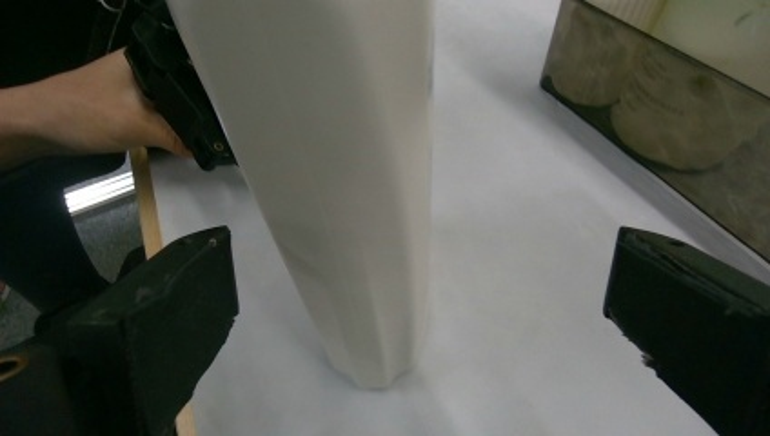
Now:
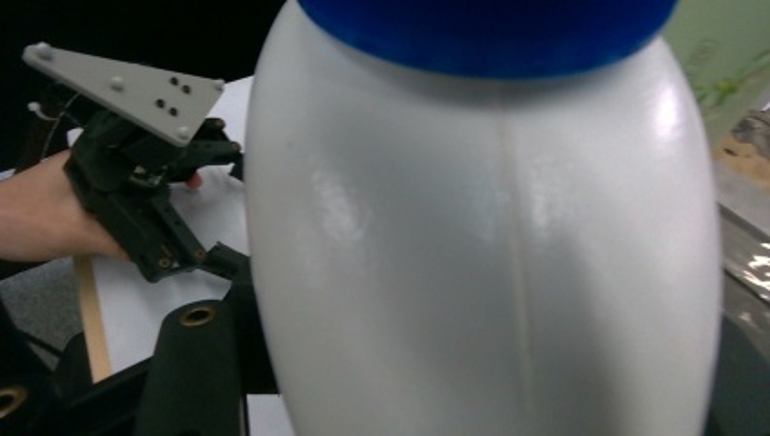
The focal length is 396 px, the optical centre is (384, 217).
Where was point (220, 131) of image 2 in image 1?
hidden
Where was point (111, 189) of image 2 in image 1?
[169, 70]
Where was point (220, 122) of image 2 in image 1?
hidden
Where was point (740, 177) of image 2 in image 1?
out of view
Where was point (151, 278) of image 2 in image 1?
[206, 165]
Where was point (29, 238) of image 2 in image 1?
[93, 124]
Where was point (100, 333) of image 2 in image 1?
[156, 229]
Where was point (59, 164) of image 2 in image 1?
[120, 55]
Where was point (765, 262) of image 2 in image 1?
out of view
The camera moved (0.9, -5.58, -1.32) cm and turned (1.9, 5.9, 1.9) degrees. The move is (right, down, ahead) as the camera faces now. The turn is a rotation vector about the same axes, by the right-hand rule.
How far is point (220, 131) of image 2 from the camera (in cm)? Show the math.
Match in image 1: hidden, so can't triangulate
Depth by eye ≈ 30.6 cm
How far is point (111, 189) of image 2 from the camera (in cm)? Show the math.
Match in image 1: (169, 70)
Lens distortion: small
Corrected for the turn = (169, 70) rotated by (-1.9, -5.9, -1.9) degrees = (111, 84)
Parallax in y = 84 - 189 = -105 px
Pixels from centre = 84 - 217 = -133 px
Depth = (focal length * move down - pixels from centre * move ahead) / parallax = (396 * (-5.58) - (-133) * (-1.32)) / (-105) = (-2209.68 - 175.56) / (-105) = -2385.24 / (-105) = 22.7 cm
